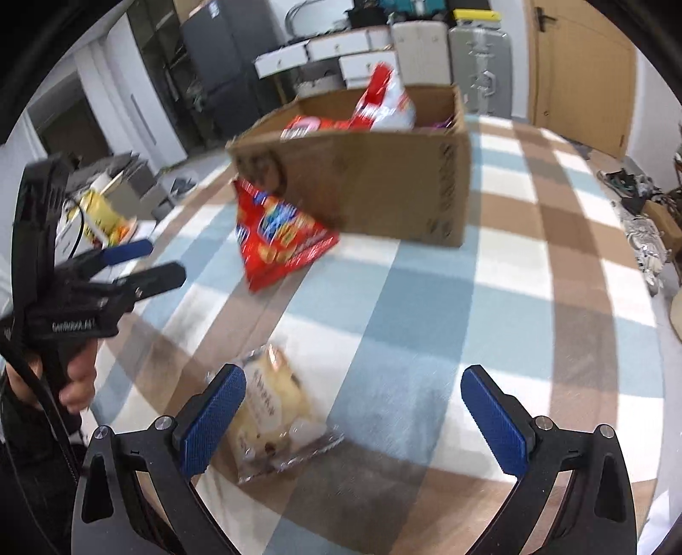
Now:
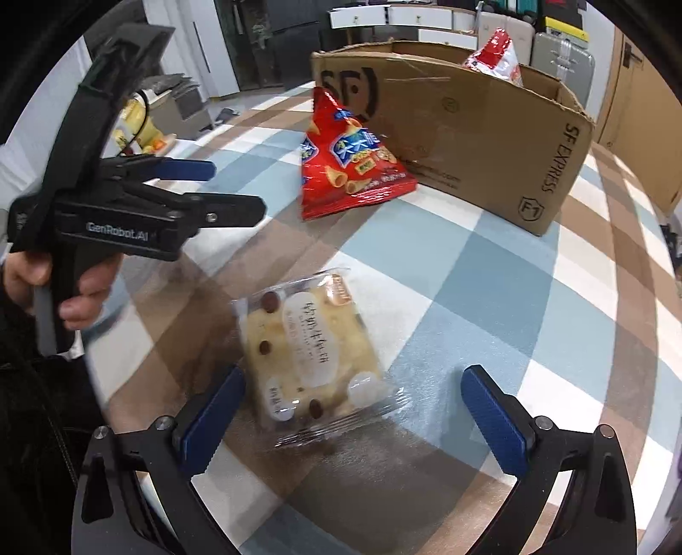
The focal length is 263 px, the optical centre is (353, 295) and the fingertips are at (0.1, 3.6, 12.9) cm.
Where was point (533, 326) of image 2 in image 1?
[459, 333]
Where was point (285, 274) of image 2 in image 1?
[245, 345]
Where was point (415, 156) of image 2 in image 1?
[331, 210]
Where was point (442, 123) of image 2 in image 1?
[340, 181]
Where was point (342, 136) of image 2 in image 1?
[264, 217]
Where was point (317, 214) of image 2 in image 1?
[262, 285]
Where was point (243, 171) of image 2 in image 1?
[199, 255]
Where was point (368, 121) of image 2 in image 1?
[283, 193]
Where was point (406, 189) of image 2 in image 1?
[331, 242]
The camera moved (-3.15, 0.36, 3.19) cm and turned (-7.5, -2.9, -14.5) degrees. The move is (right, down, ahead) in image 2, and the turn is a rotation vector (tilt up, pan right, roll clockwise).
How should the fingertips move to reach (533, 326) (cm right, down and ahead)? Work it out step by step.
Match in image 1: (459, 333)
Lens distortion: too large to triangulate
Depth: about 11.9 cm
Right of the camera: about 9.9 cm
Down from the camera: about 1.7 cm
Offset = (right, down, depth) - fingertips = (9.9, 1.7, 11.9) - (0.1, 3.6, 12.9) = (9.8, -1.9, -1.0) cm
Would closing now pinch that exact spot? no
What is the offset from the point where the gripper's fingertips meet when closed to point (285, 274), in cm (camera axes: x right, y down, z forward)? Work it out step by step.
Match in image 1: (245, 345)
Lens distortion: too large to triangulate
Depth: about 15.2 cm
Right of the camera = (x - centre x) * depth / focal length = (285 - 353) * 15.2 / 263 = -3.9 cm
Down from the camera = (y - centre y) * depth / focal length = (274 - 295) * 15.2 / 263 = -1.2 cm
Offset = (right, down, depth) - fingertips = (-3.9, -1.2, 15.2) - (0.1, 3.6, 12.9) = (-4.0, -4.8, 2.3) cm
Would closing now pinch that exact spot? no
